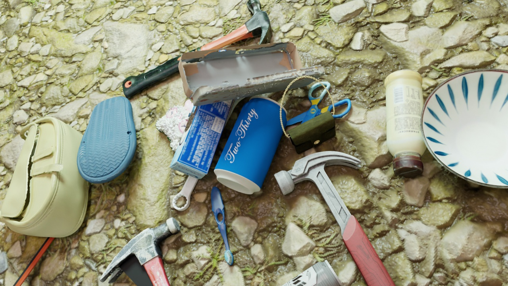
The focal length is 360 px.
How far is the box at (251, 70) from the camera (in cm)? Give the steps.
Edges: (184, 91), (323, 67)
Actual span: about 22.9 cm
Apparent span = sqrt((323 - 184)^2 + (91 - 67)^2) = 141 px
Depth = focal length * actual span / apparent span = 360 * 22.9 / 141 = 58.5 cm
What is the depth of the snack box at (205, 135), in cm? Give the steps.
Edges: (223, 100), (195, 178)
Actual span: about 14.2 cm
Apparent span = sqrt((223 - 195)^2 + (178 - 100)^2) = 83 px
Depth = focal length * actual span / apparent span = 360 * 14.2 / 83 = 61.6 cm
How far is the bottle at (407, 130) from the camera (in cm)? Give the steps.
Edges: (401, 70), (407, 177)
Actual span: about 16.3 cm
Apparent span = sqrt((407 - 401)^2 + (177 - 70)^2) = 107 px
Depth = focal length * actual span / apparent span = 360 * 16.3 / 107 = 54.8 cm
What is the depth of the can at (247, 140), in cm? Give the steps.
Edges: (271, 99), (233, 189)
Actual span: about 15.9 cm
Apparent span = sqrt((271 - 233)^2 + (189 - 99)^2) = 98 px
Depth = focal length * actual span / apparent span = 360 * 15.9 / 98 = 58.4 cm
